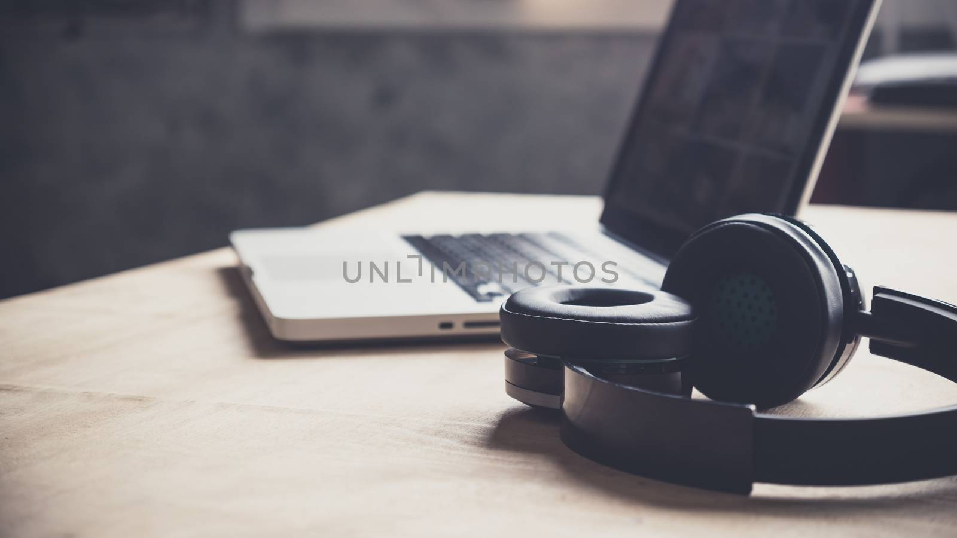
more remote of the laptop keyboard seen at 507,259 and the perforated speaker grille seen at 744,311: The laptop keyboard
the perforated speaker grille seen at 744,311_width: 3.1 centimetres
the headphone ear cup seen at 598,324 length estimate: 7.5 centimetres
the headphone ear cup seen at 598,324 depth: 51.6 centimetres
